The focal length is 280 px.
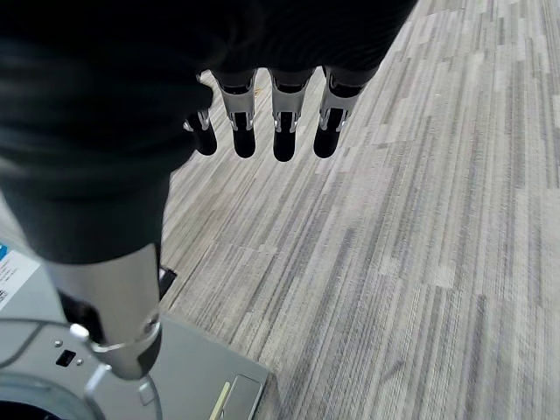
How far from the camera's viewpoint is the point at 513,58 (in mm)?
799

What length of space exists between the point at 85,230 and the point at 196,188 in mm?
1327

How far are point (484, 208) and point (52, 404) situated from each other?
0.797 m

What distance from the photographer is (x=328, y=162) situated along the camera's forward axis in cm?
95.3

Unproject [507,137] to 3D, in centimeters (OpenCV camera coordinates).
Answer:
(58.5, -20.8, 66.1)

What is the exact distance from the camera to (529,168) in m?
0.587

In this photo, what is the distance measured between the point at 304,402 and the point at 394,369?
0.183 metres

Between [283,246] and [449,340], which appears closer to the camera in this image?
[449,340]

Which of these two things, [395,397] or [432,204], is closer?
[395,397]

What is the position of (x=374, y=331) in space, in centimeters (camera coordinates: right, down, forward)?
(21.8, 21.5, 54.9)

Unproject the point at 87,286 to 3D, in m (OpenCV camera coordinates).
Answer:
(-0.040, 0.014, 0.061)

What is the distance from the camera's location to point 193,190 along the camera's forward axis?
1331 mm

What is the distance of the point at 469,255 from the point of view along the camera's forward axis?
54.5cm

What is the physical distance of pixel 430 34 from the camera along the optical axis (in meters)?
1.120

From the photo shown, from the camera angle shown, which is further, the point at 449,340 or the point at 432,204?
the point at 432,204

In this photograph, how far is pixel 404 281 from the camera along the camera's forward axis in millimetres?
580

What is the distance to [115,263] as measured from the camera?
61 millimetres

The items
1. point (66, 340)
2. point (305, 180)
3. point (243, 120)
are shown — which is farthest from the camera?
point (305, 180)

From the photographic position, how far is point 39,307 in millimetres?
302

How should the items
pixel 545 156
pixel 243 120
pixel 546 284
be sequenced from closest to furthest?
pixel 243 120, pixel 546 284, pixel 545 156

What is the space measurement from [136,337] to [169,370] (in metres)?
0.407

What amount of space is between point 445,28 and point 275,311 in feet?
4.186

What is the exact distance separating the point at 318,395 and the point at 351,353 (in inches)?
4.02
